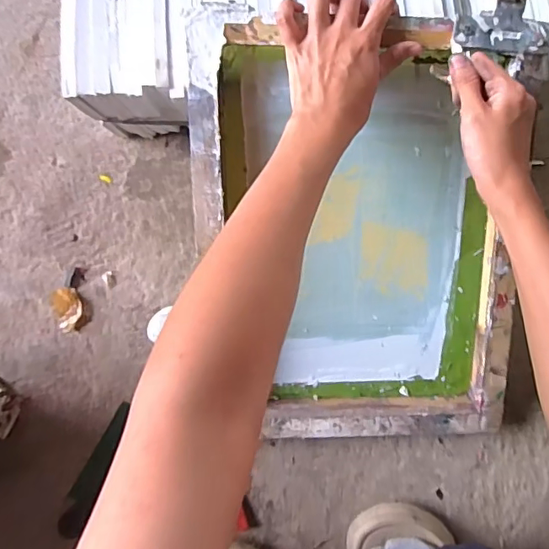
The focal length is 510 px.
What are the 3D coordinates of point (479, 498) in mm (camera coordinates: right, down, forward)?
(222, 231, 563)

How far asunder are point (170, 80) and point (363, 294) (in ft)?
0.880

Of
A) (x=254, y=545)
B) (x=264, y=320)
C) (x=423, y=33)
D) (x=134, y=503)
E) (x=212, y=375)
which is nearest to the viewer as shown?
(x=134, y=503)

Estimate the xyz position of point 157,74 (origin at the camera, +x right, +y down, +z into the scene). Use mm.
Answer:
(-98, -175, 427)

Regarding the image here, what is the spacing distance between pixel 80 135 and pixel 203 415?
0.440m

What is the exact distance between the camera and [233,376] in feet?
0.822

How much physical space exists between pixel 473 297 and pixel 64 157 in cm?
46.0

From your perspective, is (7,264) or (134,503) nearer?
(134,503)

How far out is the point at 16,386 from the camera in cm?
57.5

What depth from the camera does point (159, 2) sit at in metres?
0.427

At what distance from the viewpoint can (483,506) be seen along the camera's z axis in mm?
563

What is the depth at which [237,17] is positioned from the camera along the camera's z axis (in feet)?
1.241

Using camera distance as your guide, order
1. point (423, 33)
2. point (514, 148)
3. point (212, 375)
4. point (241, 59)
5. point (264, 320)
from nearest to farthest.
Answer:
point (212, 375), point (264, 320), point (514, 148), point (423, 33), point (241, 59)

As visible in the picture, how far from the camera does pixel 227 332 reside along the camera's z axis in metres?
0.254

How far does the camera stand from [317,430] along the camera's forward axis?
532mm

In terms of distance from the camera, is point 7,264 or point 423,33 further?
point 7,264

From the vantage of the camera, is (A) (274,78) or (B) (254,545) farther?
(B) (254,545)

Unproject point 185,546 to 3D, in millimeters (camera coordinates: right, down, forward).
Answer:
(-29, 94, 205)

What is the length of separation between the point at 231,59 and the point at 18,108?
28.8 cm

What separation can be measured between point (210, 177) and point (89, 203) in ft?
0.673

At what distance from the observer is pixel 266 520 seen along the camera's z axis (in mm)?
573

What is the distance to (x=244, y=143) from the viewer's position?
0.446 m

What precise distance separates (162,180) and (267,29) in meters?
0.241
